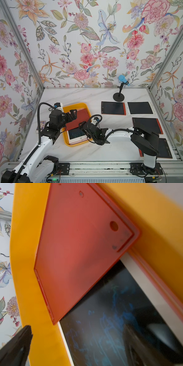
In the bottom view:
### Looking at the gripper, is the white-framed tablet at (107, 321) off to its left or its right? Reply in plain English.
Compared with the jaws, the white-framed tablet at (107, 321) is off to the right.

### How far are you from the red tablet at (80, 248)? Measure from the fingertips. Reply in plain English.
Measured at the fingertips, my distance to the red tablet at (80, 248) is 8.6 cm.

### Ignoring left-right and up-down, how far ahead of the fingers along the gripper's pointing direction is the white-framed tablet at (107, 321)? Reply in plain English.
The remaining forward travel before the fingers are even with the white-framed tablet at (107, 321) is 2.2 cm.

